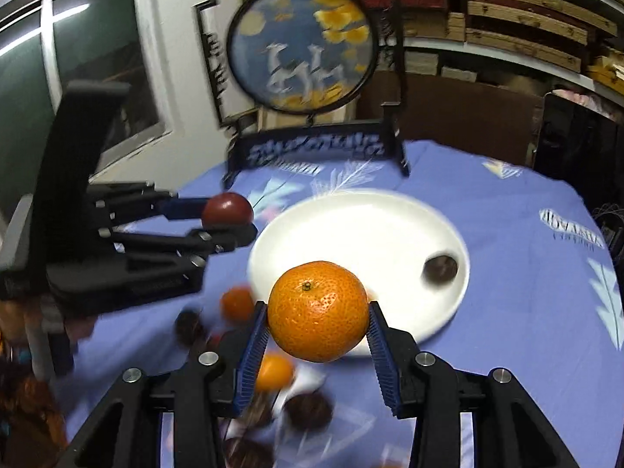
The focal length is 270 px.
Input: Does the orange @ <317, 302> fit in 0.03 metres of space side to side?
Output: No
